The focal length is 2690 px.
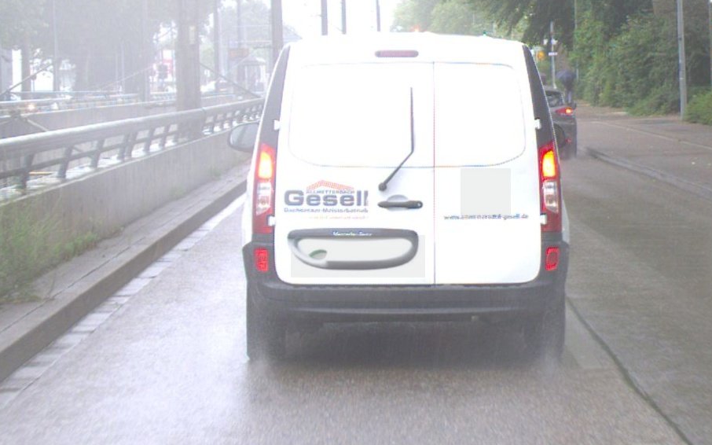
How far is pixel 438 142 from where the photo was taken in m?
13.6

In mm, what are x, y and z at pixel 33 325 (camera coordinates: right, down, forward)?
(-1903, 599, 15959)

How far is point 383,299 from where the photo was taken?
13642mm

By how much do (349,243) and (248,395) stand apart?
3.11 feet

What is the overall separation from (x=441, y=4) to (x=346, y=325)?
5.54ft

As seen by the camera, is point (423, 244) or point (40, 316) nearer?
point (423, 244)

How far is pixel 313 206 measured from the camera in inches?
538

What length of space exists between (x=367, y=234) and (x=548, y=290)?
3.16ft

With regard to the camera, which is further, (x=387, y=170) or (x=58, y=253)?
(x=58, y=253)

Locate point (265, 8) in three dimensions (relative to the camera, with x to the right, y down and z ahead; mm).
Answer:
(-457, -1072, 13546)

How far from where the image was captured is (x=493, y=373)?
13787 mm

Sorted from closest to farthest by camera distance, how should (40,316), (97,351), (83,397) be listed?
(83,397) → (97,351) → (40,316)

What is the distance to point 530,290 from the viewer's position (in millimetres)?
13654

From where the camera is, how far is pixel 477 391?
13.7 m

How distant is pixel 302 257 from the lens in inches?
538

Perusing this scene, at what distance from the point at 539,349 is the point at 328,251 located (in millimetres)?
1301

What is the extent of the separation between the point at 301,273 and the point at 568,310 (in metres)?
1.36

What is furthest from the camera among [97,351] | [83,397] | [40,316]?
[40,316]

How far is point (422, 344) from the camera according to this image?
1367 cm

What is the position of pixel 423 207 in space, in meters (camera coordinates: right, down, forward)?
(0.34, -0.08, 13.63)

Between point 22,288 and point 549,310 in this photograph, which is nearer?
point 549,310

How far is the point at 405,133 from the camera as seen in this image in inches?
536

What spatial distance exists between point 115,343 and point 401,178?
3178mm
